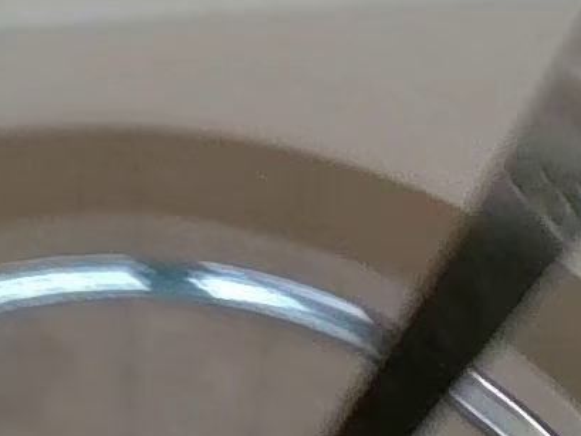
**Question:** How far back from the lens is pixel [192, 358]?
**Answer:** I'd say 20.7 centimeters.

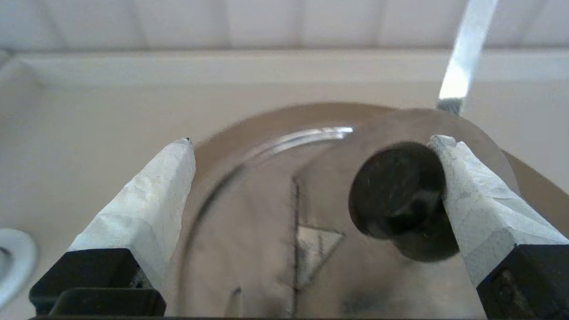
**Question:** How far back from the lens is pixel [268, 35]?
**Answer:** I'd say 31.0 centimeters.

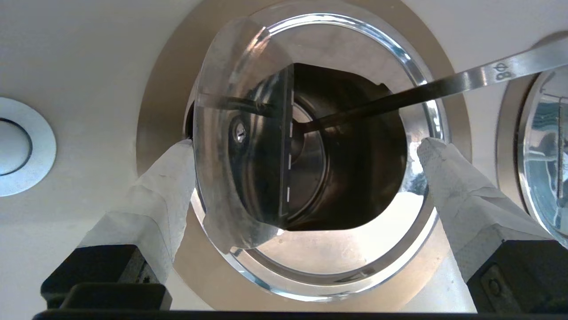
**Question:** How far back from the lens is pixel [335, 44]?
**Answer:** I'd say 25.4 centimeters.

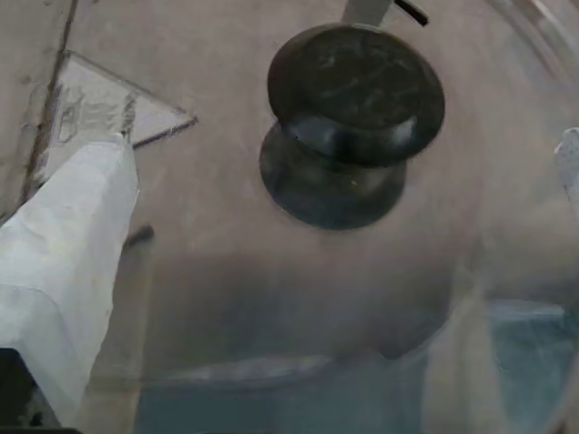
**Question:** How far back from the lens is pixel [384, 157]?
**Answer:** I'd say 13.8 centimeters.

